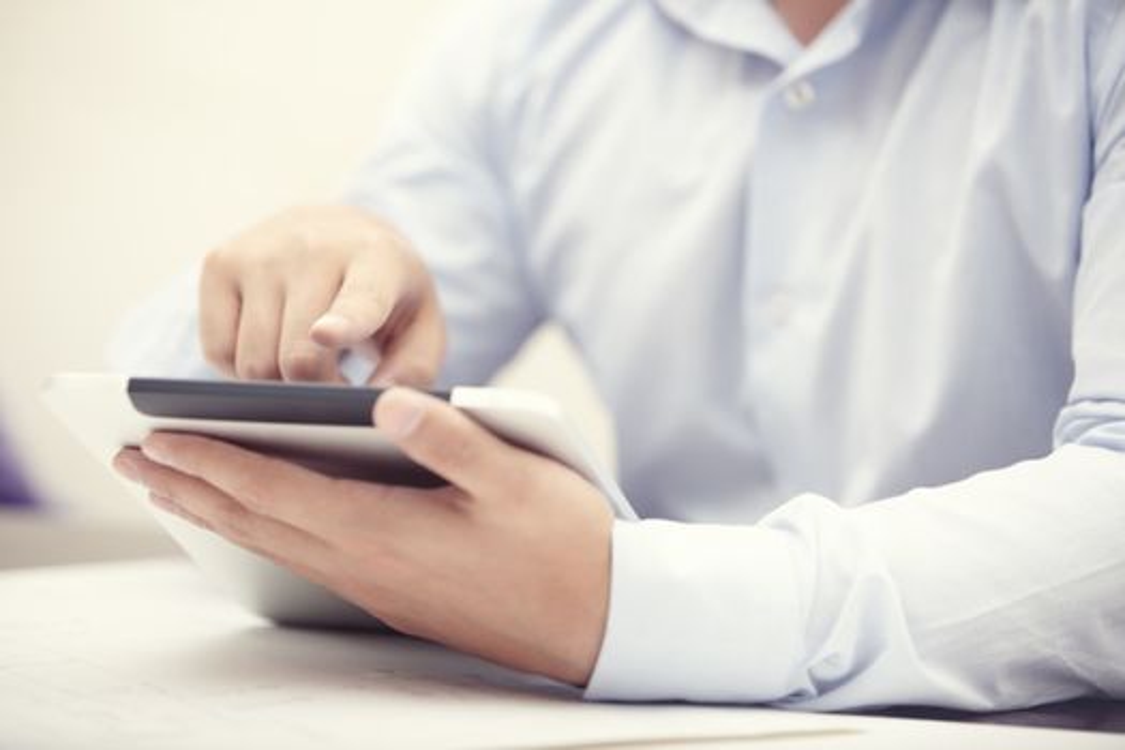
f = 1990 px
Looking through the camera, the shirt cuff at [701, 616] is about 70.2 cm away.
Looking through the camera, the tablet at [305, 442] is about 67.5 cm away.
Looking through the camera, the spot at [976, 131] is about 97.7 cm away.
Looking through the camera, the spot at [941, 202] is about 99.9 cm away.
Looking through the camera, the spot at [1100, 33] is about 93.5 cm away.
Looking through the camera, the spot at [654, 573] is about 69.9 cm away.
